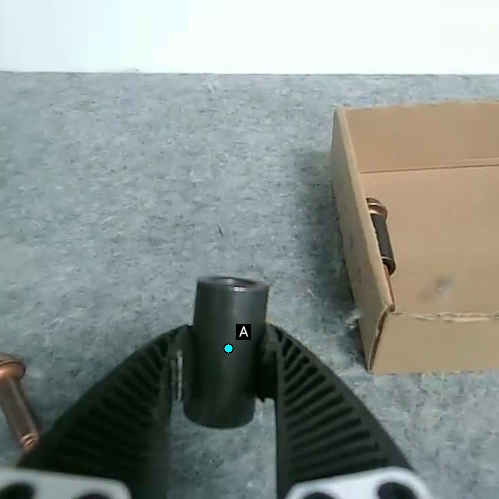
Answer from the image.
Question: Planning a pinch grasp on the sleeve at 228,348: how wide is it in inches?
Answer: 0.7 inches

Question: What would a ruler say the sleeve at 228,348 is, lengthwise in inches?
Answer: 1.5 inches

